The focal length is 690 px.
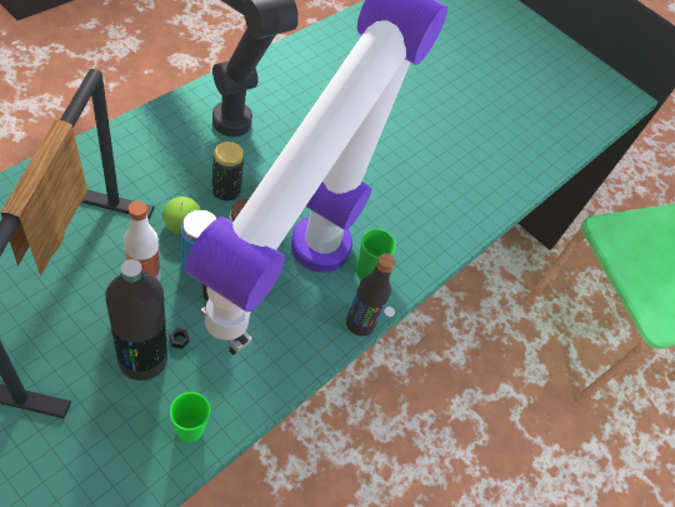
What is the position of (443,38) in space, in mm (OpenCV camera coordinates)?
(299, -608, 1956)

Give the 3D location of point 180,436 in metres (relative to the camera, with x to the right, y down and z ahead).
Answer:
(-0.268, 0.311, 1.182)

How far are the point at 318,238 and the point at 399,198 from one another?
289 millimetres

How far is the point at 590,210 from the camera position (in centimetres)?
272.7

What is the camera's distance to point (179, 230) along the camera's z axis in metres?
1.398

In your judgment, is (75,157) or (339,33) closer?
(75,157)

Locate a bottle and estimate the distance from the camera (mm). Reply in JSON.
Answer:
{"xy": [370, 298], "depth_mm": 1265}

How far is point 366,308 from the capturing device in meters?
1.292

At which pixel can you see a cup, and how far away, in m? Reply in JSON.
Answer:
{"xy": [375, 245], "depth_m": 1.437}

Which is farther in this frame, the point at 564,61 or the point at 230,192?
the point at 564,61

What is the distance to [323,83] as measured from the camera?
1.767m

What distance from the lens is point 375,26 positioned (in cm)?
105.2

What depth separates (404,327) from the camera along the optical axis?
89.93 inches

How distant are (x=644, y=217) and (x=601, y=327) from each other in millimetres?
484

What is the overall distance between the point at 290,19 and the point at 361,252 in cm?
46.1

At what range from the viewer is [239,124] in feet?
5.220

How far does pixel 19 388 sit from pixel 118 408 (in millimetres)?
166

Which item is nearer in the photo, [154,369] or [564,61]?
[154,369]

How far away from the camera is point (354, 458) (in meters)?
2.010
